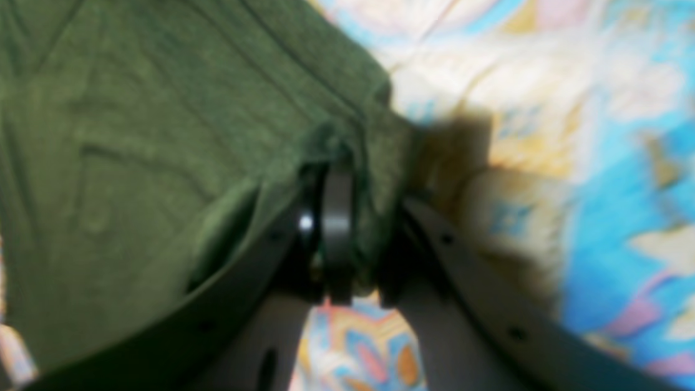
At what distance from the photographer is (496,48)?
0.302 feet

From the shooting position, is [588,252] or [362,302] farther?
[362,302]

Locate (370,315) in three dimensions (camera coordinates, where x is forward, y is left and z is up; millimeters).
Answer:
(135, -9, -48)

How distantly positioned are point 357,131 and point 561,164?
58mm

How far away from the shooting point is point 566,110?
0.09m

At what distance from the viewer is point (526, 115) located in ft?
0.30

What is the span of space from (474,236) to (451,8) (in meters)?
0.07

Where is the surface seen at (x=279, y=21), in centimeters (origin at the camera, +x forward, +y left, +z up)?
(11.9, 2.3, 5.9)

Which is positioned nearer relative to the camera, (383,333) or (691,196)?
(691,196)

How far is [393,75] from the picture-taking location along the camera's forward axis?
11.0 centimetres

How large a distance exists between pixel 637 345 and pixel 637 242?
2.9 cm

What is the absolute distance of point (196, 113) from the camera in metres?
0.15

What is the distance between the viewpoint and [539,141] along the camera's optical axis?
91 millimetres

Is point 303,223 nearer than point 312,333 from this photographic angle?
Yes

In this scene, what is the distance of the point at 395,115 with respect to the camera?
0.344 ft

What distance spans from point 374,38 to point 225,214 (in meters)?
0.09

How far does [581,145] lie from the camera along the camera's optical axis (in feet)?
0.28
